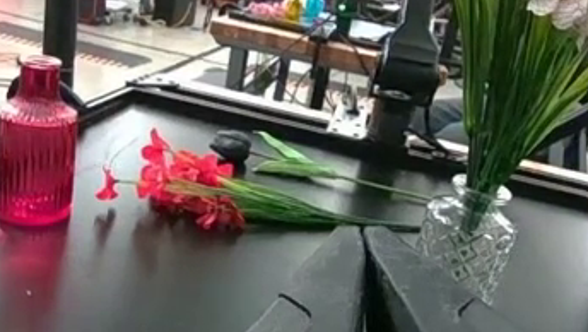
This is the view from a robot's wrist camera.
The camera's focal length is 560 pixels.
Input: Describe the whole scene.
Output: On a black tabletop, a stem of red flowers and a dark bloom with green leaves lie between a red ribbed bottle on the left and a clear glass vase holding long green stems on the right. The dark jaws of a gripper come in from the bottom edge. Behind the table are a pale floor, a wooden table with assorted items on it, and some black equipment.
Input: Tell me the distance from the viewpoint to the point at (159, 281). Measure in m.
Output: 0.406
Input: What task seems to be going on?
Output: The gripper seems to be arranging flowers in a vase.
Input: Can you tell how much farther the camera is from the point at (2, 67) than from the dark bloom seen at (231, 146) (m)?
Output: 3.067
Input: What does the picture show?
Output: A dark gripper reaches over a black tabletop holding artificial-looking flowers, a red ribbed glass bottle and a clear patterned glass vase.
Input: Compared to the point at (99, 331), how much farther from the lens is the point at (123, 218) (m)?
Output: 0.136
